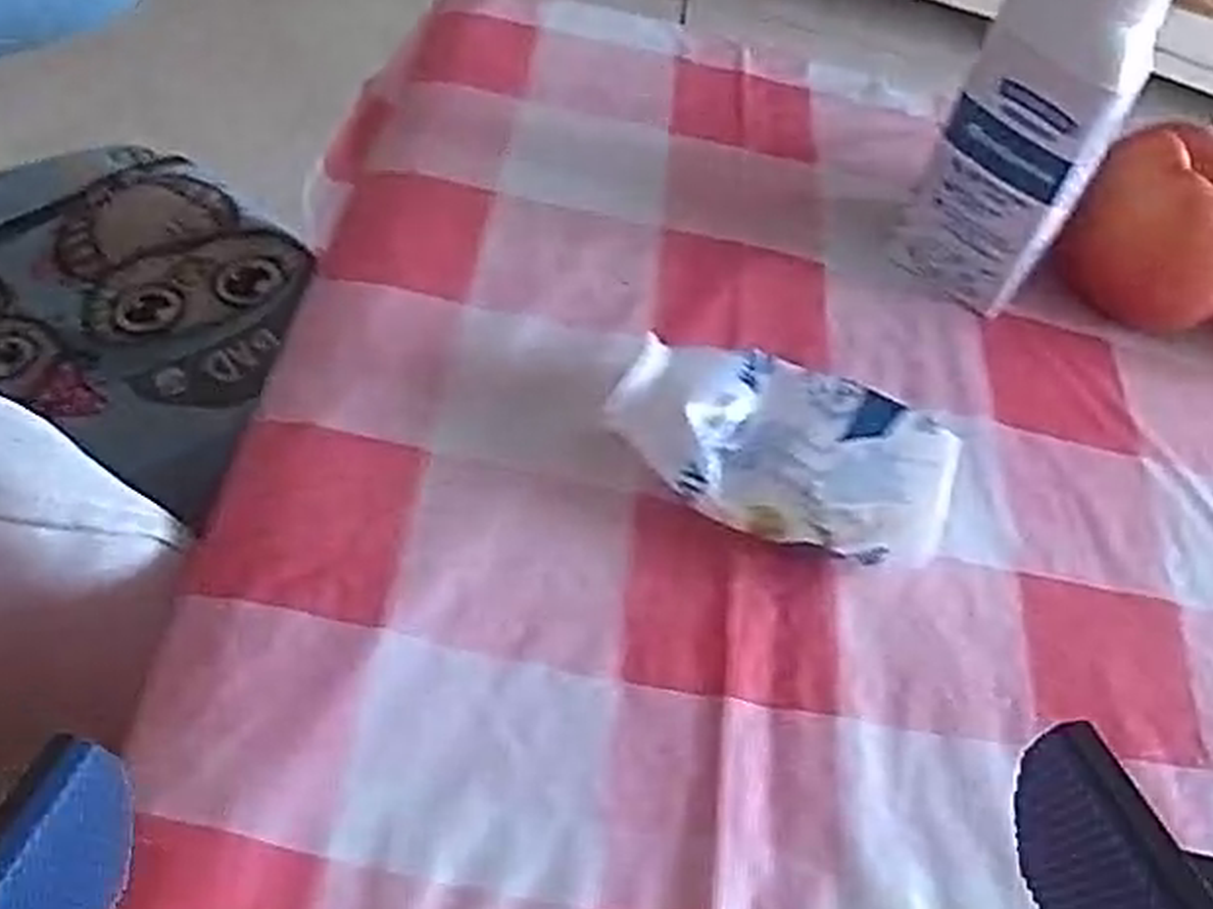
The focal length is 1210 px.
If the white bottle at pixel (1047, 98) and the white plastic wrapper at pixel (786, 453) traded places, would the white bottle at pixel (1047, 98) end up to the left or right of the white plastic wrapper at pixel (786, 453)?
1: left 2: right
1: left
If the white bottle at pixel (1047, 98) and the white plastic wrapper at pixel (786, 453) swapped places, would the white bottle at pixel (1047, 98) end up farther right in the picture?
1: yes 2: no
2: no
Starting a slow downward pan at the top of the picture, which would a viewer see before the other: the white bottle at pixel (1047, 98) or the white plastic wrapper at pixel (786, 453)?
1: the white plastic wrapper 2: the white bottle
2: the white bottle
